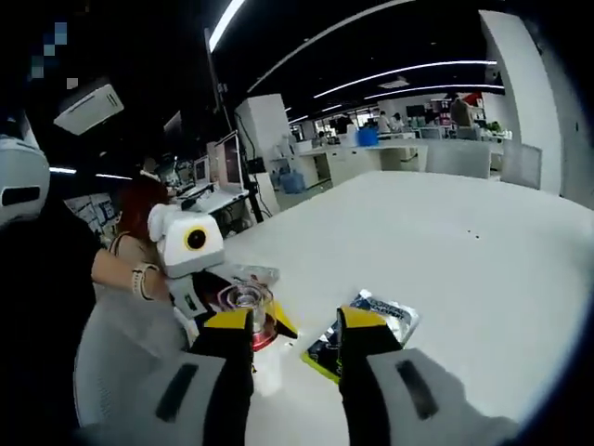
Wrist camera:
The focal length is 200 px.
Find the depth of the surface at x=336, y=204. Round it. 0.7 m.
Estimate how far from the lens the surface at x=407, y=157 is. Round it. 3.8 m.
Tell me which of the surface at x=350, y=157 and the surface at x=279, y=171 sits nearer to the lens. The surface at x=350, y=157.
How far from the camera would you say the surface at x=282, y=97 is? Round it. 4.7 m.
